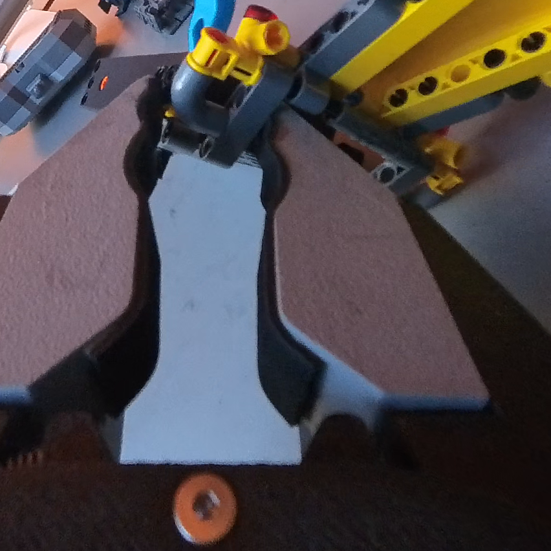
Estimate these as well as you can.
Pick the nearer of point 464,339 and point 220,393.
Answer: Point 464,339
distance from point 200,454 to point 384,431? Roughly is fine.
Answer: 0.13 metres
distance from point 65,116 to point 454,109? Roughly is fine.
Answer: 0.31 metres
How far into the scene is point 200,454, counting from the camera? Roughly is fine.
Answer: 0.19 metres
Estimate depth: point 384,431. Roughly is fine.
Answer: 0.07 metres
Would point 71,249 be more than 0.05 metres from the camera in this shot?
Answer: Yes
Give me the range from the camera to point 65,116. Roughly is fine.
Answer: 0.35 metres
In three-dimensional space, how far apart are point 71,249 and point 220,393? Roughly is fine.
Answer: 0.12 metres
